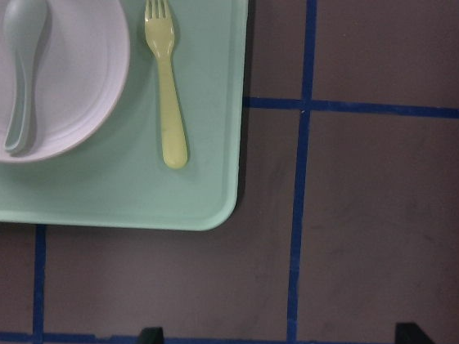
What's the approach distance from the fingertips to the plate at (75, 82)? 7.9 in
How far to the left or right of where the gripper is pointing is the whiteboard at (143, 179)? I don't see the whiteboard anywhere in the frame.
Find the fork and give the pixel. (166, 90)
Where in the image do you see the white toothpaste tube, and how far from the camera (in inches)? No white toothpaste tube in view, so I can't say.
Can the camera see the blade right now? no
